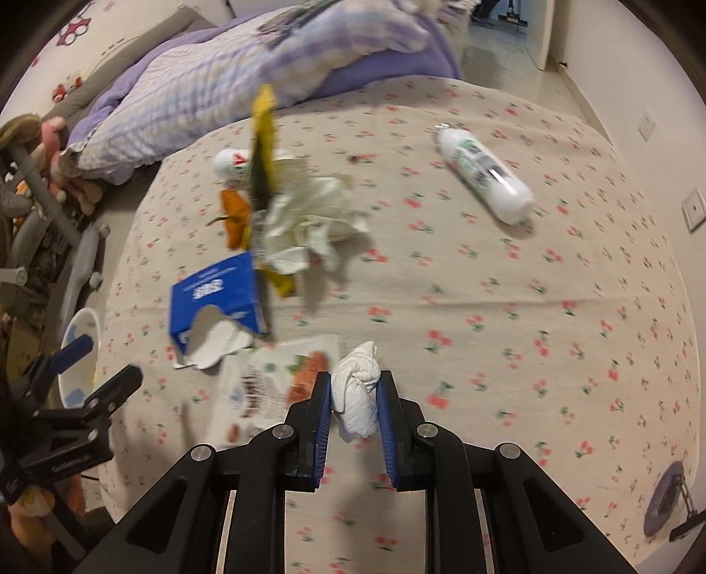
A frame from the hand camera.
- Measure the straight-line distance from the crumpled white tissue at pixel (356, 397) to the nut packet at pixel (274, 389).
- 7.6 centimeters
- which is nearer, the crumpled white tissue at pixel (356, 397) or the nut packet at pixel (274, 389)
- the crumpled white tissue
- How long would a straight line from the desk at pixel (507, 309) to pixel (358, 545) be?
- 19.4 centimeters
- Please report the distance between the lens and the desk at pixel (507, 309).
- 17.3 centimeters
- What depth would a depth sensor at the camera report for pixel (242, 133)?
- 30.4 centimeters
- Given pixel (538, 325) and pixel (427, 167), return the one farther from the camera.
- pixel (427, 167)
